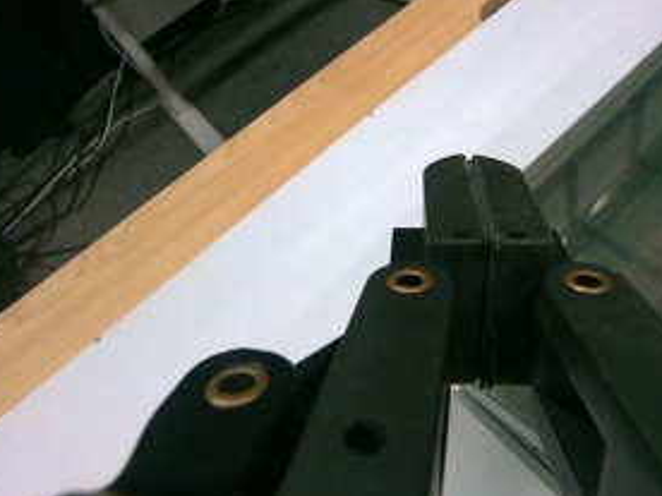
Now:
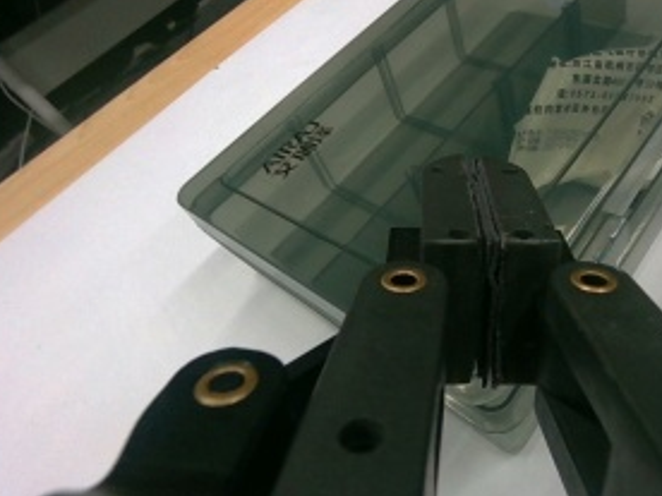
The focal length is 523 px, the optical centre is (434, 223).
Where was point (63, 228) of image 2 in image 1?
[234, 272]
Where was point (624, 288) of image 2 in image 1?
on the gripper
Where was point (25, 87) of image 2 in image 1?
[124, 34]
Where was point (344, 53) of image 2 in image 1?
[538, 167]
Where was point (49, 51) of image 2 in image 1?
[148, 0]
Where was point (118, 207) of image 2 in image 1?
[285, 259]
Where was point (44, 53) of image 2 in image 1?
[143, 2]
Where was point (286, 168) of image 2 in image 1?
hidden
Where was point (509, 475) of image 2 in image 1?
out of view
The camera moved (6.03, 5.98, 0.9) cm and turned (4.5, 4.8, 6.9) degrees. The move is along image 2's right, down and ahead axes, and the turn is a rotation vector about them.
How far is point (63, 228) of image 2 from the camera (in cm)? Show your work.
In image 1: (234, 272)
Lens distortion: small
With the camera's turn undone = (234, 272) rotated by (-4.5, -4.8, -6.9) degrees = (190, 344)
Parallax in x = 190 - 63 = 127 px
Pixels from centre = 190 - 434 = -244 px
Depth = (focal length * move right - pixels from centre * move ahead) / parallax = (523 * 6.03 - (-244) * 0.9) / 127 = (3153.69 - (-219.6)) / 127 = 3373.29 / 127 = 26.6 cm
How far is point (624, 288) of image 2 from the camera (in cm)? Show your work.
In image 1: it moves with the camera, so can't triangulate
Depth by eye: about 7.7 cm
